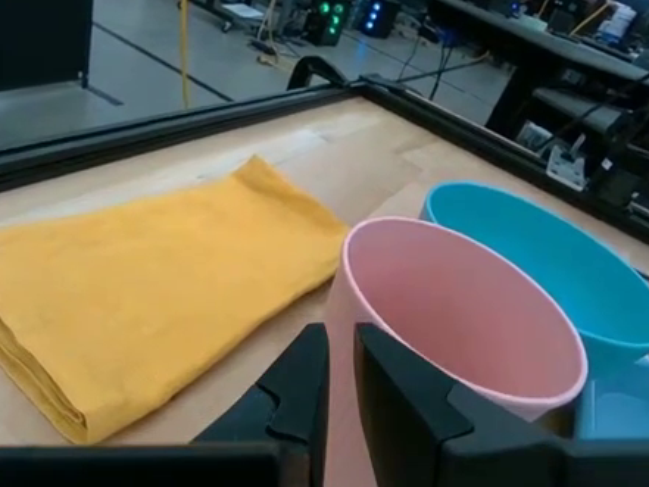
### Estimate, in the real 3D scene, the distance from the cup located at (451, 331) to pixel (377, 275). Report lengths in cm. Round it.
~4 centimeters

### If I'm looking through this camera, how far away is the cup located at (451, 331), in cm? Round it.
~19 centimeters

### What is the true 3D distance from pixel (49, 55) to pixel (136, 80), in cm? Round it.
~50 centimeters

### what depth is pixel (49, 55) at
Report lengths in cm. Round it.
~187 centimeters

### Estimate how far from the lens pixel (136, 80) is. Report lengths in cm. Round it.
~233 centimeters

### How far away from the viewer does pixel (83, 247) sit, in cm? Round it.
~24 centimeters

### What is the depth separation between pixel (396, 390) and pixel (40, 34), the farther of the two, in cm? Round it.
~172 centimeters

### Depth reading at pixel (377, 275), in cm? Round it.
~18 centimeters

